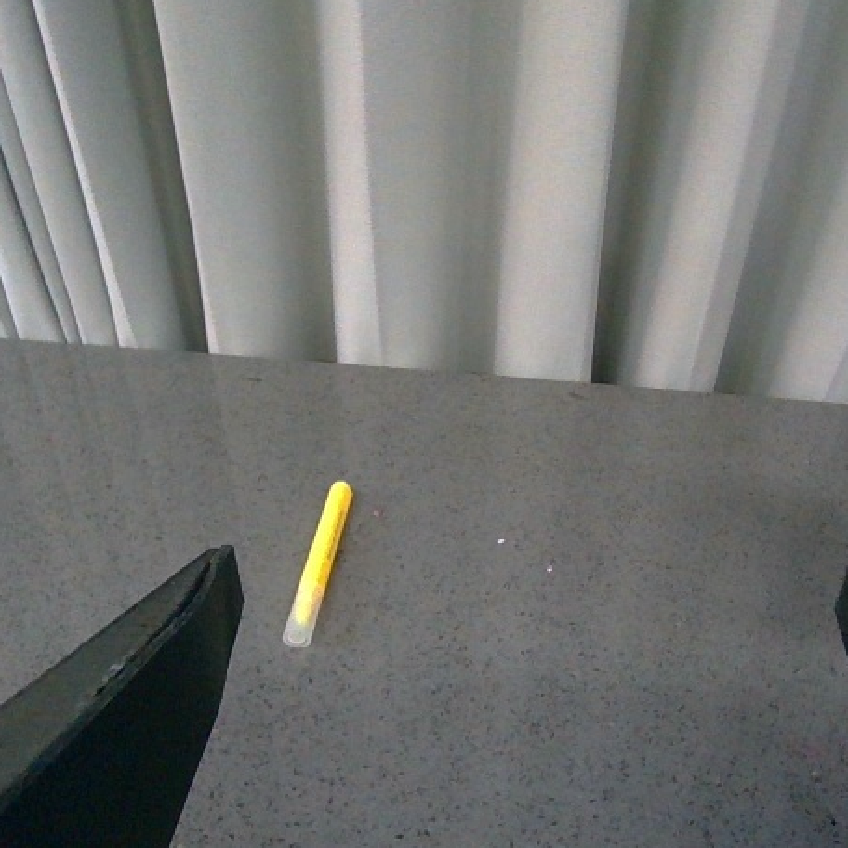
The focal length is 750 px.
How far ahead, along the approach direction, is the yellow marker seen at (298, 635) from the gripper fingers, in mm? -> The yellow marker seen at (298, 635): 218 millimetres.
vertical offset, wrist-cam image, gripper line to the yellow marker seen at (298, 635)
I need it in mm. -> Nudge it 236 millimetres down.
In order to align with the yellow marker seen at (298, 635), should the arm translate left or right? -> The answer is left.
